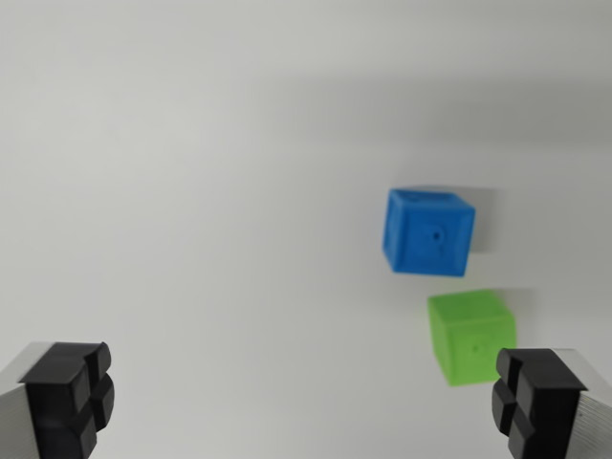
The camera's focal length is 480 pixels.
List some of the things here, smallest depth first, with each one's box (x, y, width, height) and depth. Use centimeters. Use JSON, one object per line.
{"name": "blue cube", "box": [383, 189, 92, 87], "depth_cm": 35.7}
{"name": "green cube", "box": [428, 290, 88, 96], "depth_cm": 37.6}

